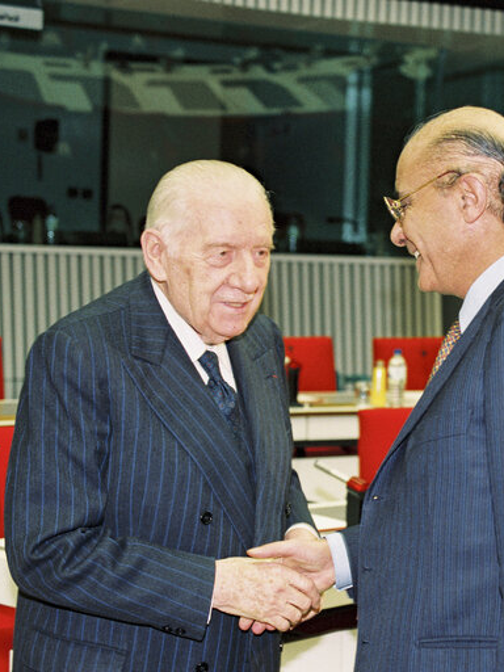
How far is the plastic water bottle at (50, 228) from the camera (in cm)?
880.5
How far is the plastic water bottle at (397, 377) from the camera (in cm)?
554.3
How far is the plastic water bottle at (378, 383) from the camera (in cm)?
556.6
